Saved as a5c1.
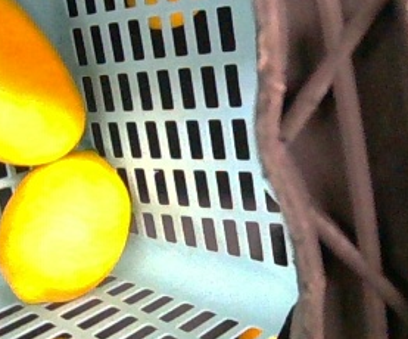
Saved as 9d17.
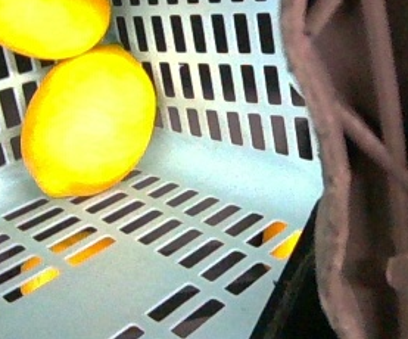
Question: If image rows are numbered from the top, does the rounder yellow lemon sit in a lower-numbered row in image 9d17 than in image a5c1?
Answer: yes

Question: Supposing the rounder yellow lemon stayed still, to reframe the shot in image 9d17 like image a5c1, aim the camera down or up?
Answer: up

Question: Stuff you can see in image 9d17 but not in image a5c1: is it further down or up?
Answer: down

